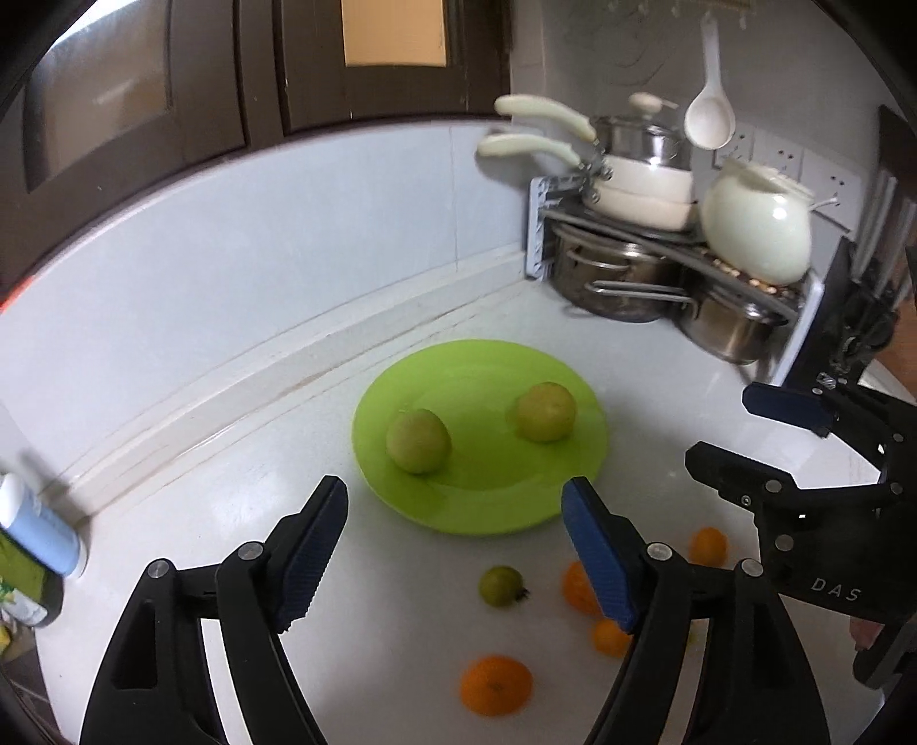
To describe the lime green plate @ (501, 482) compared to the dull yellow fruit @ (418, 443) in real life, which word is inaccurate, smaller or bigger?

Smaller.

Held up at the same distance, which would hide a larger area of the wall behind it, the dull yellow fruit @ (418, 443) or the lime green plate @ (501, 482)?

The lime green plate.

